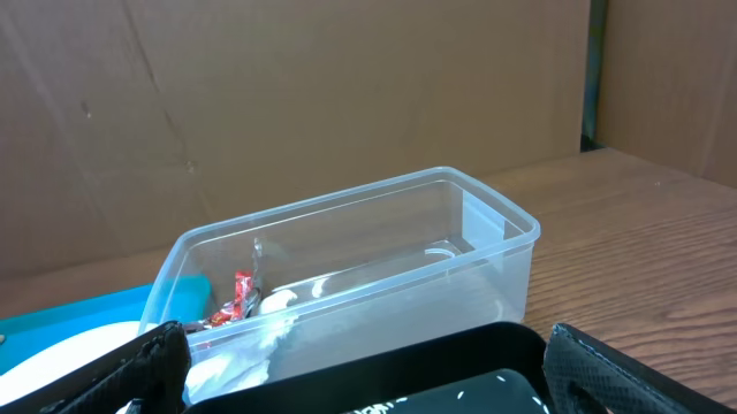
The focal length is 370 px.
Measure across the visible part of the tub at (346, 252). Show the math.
Real size ≈ 31.0 cm
Edge pixels: (138, 329), (540, 229)
Apparent size = √((540 - 138)² + (329 - 229)²) = 414 px
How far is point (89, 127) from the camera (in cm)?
52.1
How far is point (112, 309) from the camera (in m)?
0.46
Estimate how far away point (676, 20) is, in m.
0.50
